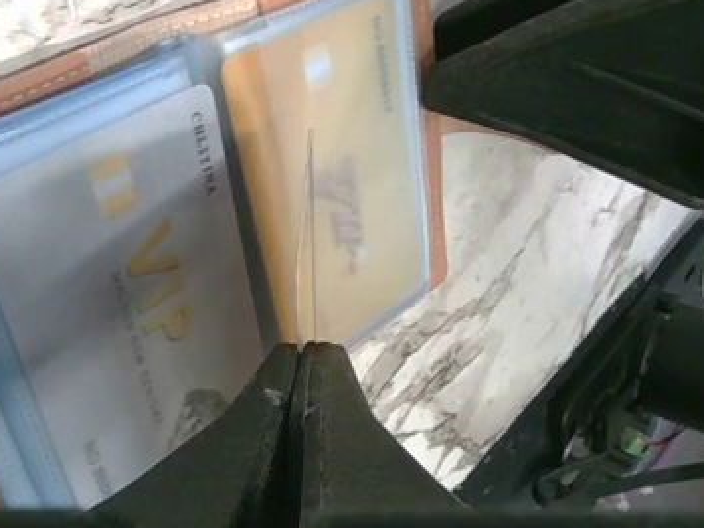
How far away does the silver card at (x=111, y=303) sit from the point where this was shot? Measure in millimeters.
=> 172 millimeters
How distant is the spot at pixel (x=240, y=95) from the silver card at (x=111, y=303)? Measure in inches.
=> 2.0 inches
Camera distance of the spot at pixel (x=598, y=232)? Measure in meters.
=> 0.389 meters
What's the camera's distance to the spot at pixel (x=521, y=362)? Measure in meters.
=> 0.358 meters
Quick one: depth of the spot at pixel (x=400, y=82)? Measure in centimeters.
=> 22.4 centimeters
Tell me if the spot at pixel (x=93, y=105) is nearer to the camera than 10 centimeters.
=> nope
